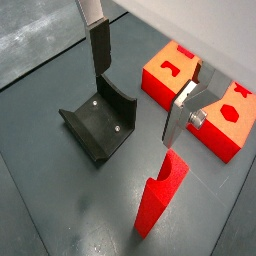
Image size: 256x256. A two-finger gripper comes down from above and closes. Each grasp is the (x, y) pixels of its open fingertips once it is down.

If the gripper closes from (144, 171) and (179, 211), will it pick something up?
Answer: Yes

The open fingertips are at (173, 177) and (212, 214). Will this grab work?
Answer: No

